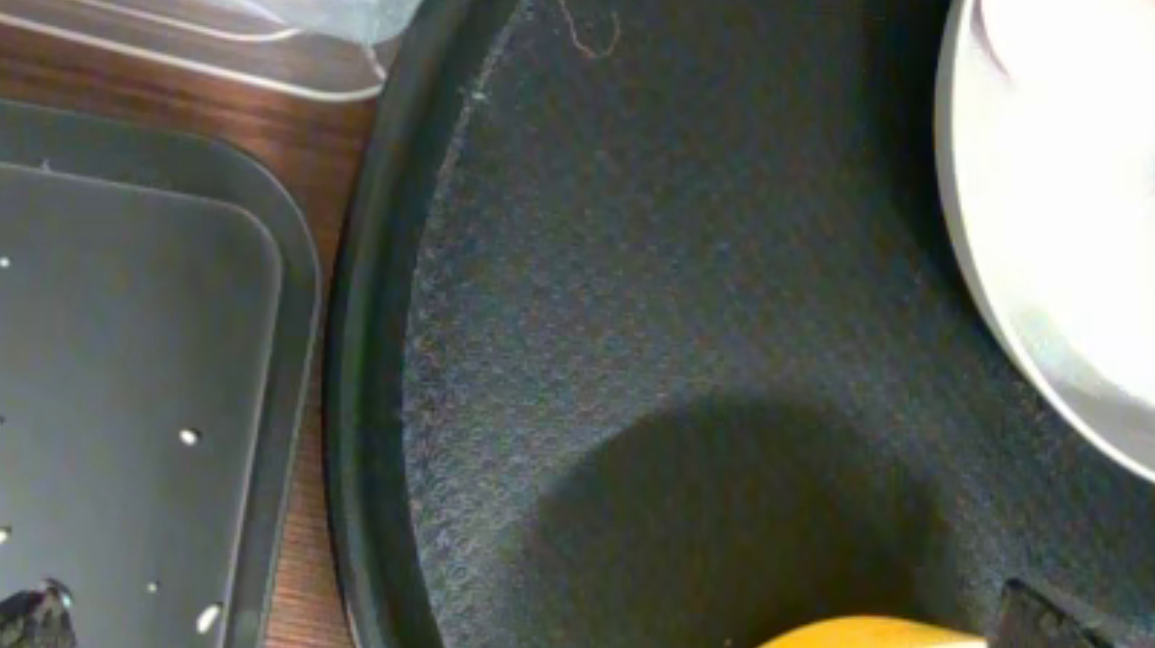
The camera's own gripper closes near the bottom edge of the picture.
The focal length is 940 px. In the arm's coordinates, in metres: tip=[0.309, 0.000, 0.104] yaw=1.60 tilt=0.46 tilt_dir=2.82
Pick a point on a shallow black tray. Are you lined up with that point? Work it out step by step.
Shallow black tray: at (123, 342)
Going straight down, the gripper lands at: (450, 442)
Error right in the picture ≈ -0.067 m
Error up in the picture ≈ 0.022 m
Picture right, in the arm's axes = (cos(yaw), sin(yaw)) = (cos(1.60), sin(1.60)) = (-0.029, 1.000)
Picture up, in the arm's axes = (-sin(yaw), cos(yaw)) = (-1.000, -0.029)
Move = error right * picture right + error up * picture up = -0.067 * (-0.029, 1.000) + 0.022 * (-1.000, -0.029) = (-0.020, -0.068) m
Goal = tip + move = (0.309, 0.000) + (-0.020, -0.068) = (0.289, -0.068) m
Length of the move = sqrt((-0.020)^2 + (-0.068)^2) = 0.071 m
Lined up (within 0.02 m)? 0.071 >= 0.02, so no
